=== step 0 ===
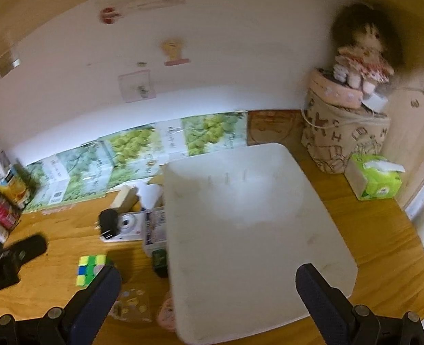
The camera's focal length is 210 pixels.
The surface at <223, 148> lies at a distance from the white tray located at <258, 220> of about 24.1 centimeters.
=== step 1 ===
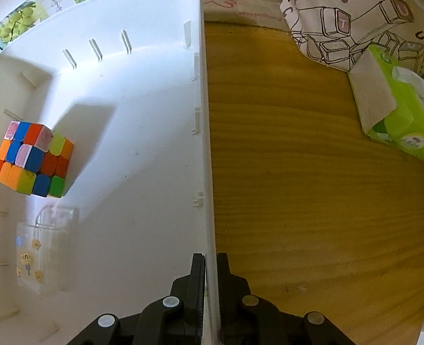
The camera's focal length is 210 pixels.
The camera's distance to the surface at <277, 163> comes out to 18.2 centimeters.
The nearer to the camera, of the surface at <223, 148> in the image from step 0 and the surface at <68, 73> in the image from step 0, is the surface at <68, 73> in the image from step 0.
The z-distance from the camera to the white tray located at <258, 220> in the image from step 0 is 37.5 centimeters.
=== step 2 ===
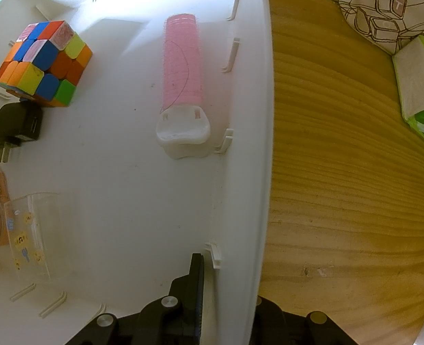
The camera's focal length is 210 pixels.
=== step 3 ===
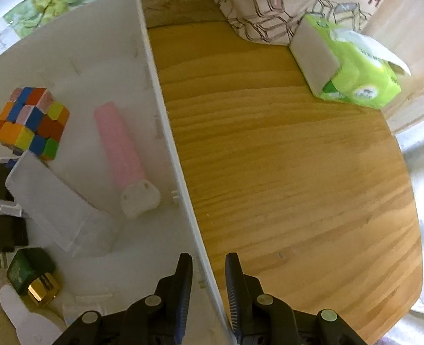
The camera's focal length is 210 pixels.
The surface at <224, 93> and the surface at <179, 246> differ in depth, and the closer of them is the surface at <179, 246>.
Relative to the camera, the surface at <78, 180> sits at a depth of 15.8 centimeters.
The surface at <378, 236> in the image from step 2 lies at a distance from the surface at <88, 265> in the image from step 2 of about 21.2 centimeters.
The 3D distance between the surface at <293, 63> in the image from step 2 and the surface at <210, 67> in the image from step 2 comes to 5.3 centimeters.
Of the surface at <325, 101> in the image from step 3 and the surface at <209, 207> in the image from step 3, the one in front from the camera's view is the surface at <209, 207> in the image from step 3.
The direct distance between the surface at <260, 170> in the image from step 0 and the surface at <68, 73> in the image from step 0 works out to 48.0 centimeters.
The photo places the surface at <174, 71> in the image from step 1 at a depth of 19.4 centimeters.
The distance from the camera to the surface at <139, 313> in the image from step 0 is 26.0 centimeters.
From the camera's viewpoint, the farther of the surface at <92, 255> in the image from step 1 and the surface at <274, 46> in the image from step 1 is the surface at <274, 46> in the image from step 1.
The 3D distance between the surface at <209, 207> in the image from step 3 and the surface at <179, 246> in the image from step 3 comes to 4.0 centimeters.
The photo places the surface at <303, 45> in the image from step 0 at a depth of 38.4 centimeters.
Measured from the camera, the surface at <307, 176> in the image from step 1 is 18.0 centimeters away.
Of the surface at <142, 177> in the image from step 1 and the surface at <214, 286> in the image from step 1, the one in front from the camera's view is the surface at <214, 286> in the image from step 1.
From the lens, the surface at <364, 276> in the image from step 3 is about 18.4 centimeters away.
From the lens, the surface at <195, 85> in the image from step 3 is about 20.3 centimeters away.
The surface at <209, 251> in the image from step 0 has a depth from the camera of 33.7 centimeters.
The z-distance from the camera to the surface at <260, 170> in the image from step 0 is 43.9 centimeters.
